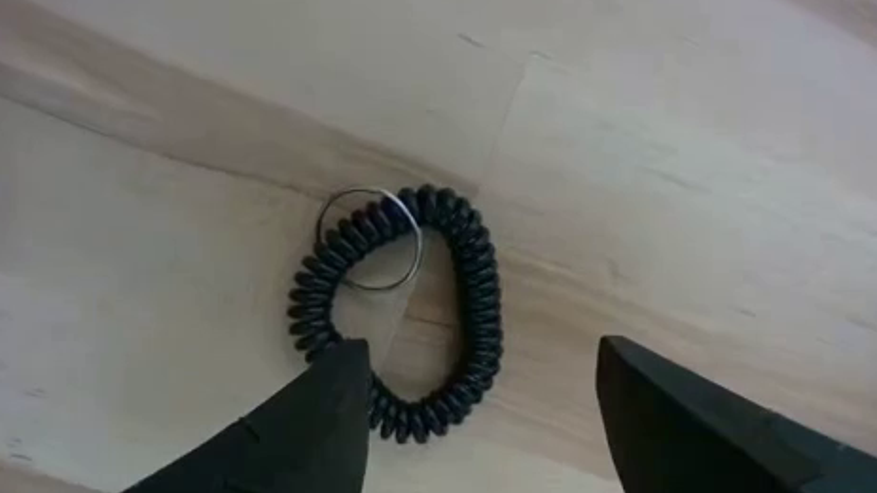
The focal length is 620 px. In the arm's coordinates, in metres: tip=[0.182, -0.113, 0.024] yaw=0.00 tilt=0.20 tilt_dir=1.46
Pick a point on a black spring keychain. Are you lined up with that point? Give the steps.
Black spring keychain: pixel (400, 313)
Going straight down, the gripper lands at: (481, 322)
Gap right in the image ≈ -0.018 m
Gap up in the image ≈ 0.002 m
Image right, in the arm's axes = (cos(yaw), sin(yaw)) = (cos(0.00), sin(0.00)) = (1.000, 0.000)
Image up, in the arm's axes = (-sin(yaw), cos(yaw)) = (0.000, 1.000)
Move = gap right · image right + gap up · image up = -0.018 · (1.000, 0.000) + 0.002 · (0.000, 1.000) = (-0.018, 0.002) m
New position = tip + move = (0.182, -0.113) + (-0.018, 0.002) = (0.164, -0.111) m
Length of the move = √((-0.018)² + 0.002²) = 0.018 m
Lined up (within 0.02 m)? 0.018 < 0.02, so yes
